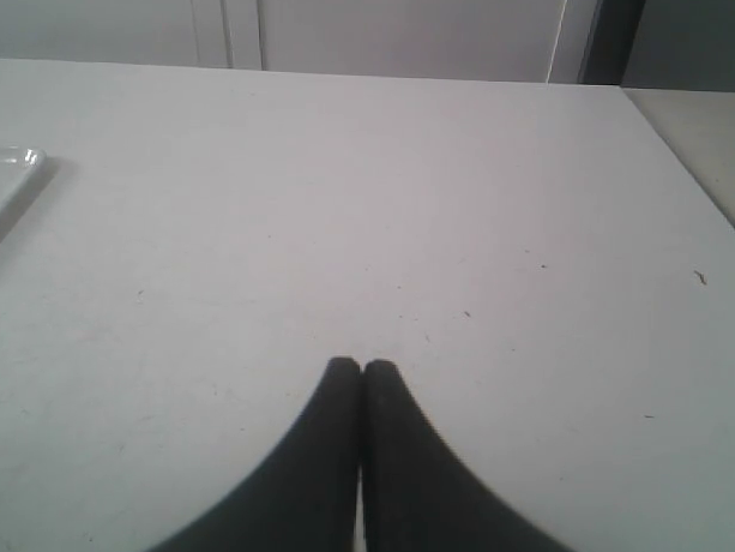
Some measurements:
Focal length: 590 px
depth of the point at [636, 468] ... 30.1 cm
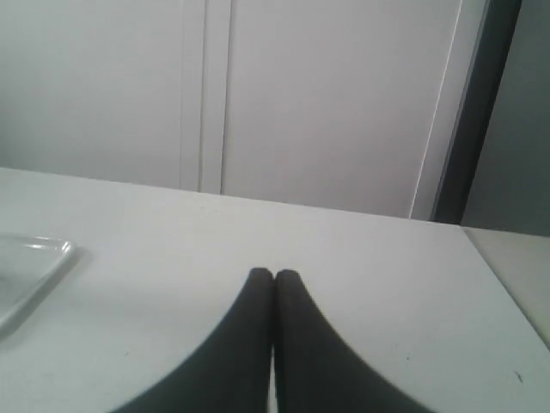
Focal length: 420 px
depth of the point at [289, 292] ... 10.1 cm
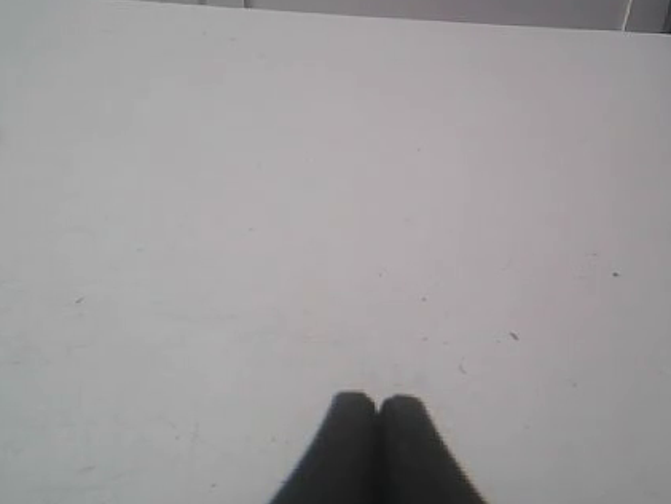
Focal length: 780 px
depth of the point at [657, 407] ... 34.2 cm
